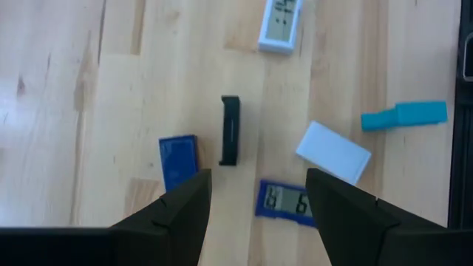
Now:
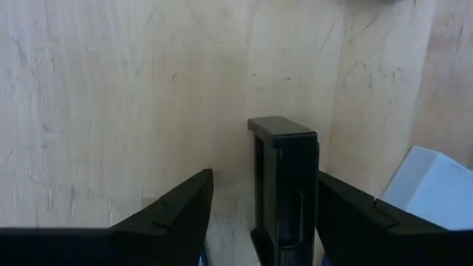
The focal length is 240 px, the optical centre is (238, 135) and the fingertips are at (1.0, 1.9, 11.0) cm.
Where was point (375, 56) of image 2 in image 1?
[282, 78]
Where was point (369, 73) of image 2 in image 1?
[280, 85]
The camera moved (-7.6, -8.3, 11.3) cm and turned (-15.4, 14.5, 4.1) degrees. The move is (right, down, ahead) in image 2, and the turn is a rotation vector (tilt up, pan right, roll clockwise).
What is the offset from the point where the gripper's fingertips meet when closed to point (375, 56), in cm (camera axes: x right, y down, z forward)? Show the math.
In image 1: (282, 78)
Lens distortion: small
Without the rotation = (282, 78) rotated by (15.4, -14.5, -4.1) degrees = (215, 3)
Parallax in x = 215 - 375 = -160 px
Pixels from centre = 215 - 238 = -23 px
Depth = (focal length * move right - pixels from centre * move ahead) / parallax = (240 * (-7.6) - (-23) * 11.3) / (-160) = (-1824 - (-259.9)) / (-160) = -1564.1 / (-160) = 9.8 cm
Right of the camera = (x - centre x) * depth / focal length = (375 - 238) * 9.8 / 240 = 5.6 cm
Down from the camera = (y - centre y) * depth / focal length = (56 - 135) * 9.8 / 240 = -3.2 cm
From the fingertips = (right, down, depth) - fingertips = (5.6, -3.2, 9.8) - (1.0, 1.9, 11.0) = (4.6, -5.1, -1.2) cm
Between the fingers? no
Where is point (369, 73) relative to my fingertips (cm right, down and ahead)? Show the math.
In image 1: (280, 85)
Lens distortion: small
Without the rotation = (280, 85) rotated by (15.4, -14.5, -4.1) degrees = (213, 12)
Parallax in x = 213 - 369 = -156 px
Pixels from centre = 213 - 238 = -25 px
Depth = (focal length * move right - pixels from centre * move ahead) / parallax = (240 * (-7.6) - (-25) * 11.3) / (-156) = (-1824 - (-282.5)) / (-156) = -1541.5 / (-156) = 9.9 cm
Right of the camera = (x - centre x) * depth / focal length = (369 - 238) * 9.9 / 240 = 5.4 cm
Down from the camera = (y - centre y) * depth / focal length = (73 - 135) * 9.9 / 240 = -2.6 cm
From the fingertips = (right, down, depth) - fingertips = (5.4, -2.6, 9.9) - (1.0, 1.9, 11.0) = (4.4, -4.5, -1.1) cm
Between the fingers? no
